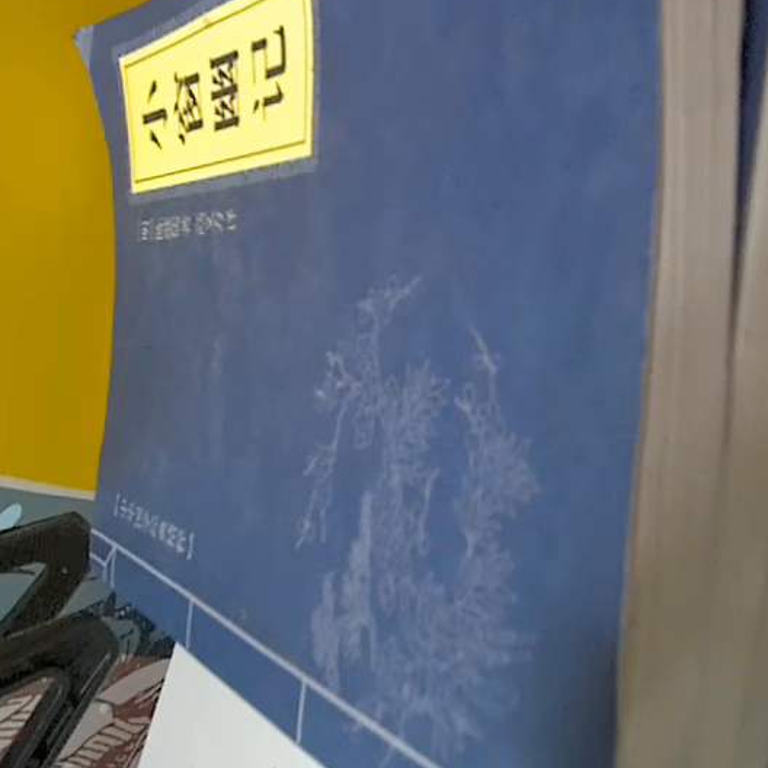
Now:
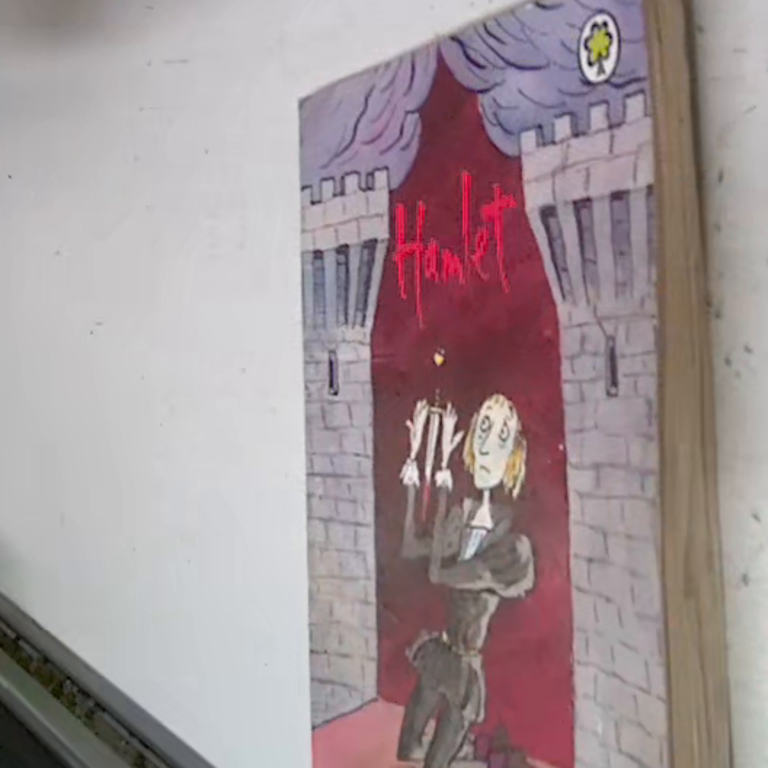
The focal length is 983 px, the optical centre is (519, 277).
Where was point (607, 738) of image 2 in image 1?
out of view
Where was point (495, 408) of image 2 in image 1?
out of view
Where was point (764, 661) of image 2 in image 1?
out of view
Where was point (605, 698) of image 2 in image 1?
out of view
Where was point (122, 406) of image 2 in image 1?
out of view
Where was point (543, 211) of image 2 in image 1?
out of view
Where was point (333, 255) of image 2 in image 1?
out of view
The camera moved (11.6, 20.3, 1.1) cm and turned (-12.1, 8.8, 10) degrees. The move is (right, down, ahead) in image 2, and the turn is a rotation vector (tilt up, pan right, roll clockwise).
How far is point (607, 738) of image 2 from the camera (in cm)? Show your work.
In image 1: out of view, so can't triangulate
Depth ≈ 19.2 cm
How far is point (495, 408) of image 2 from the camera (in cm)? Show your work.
In image 1: out of view, so can't triangulate
Depth ≈ 22.3 cm
